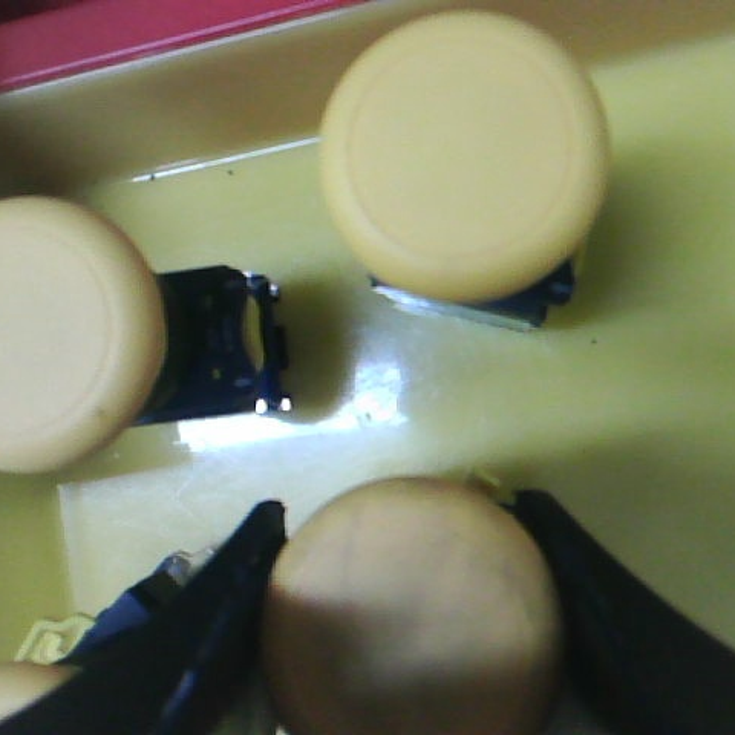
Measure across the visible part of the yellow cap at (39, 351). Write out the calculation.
True size ~ 3.8 cm
Edges: (39, 198), (39, 470)
Size in pixels = 470 - 198 = 272 px
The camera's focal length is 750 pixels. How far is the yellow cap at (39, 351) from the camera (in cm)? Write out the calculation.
Depth = focal length * true size / size in pixels = 750 * 3.8 / 272 = 10.5 cm
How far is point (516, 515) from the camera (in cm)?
10.7
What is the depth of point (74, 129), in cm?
17.0
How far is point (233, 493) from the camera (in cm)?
17.8
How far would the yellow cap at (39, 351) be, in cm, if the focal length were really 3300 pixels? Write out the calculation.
Depth = focal length * true size / size in pixels = 3300 * 3.8 / 272 = 46.1 cm
